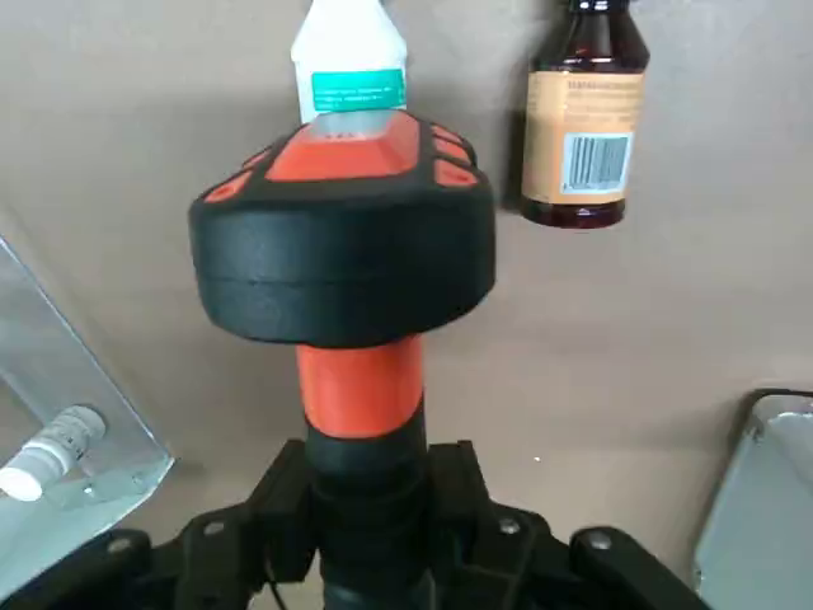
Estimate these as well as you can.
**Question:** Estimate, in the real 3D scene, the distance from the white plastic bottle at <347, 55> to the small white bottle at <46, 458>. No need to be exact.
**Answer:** 12 inches.

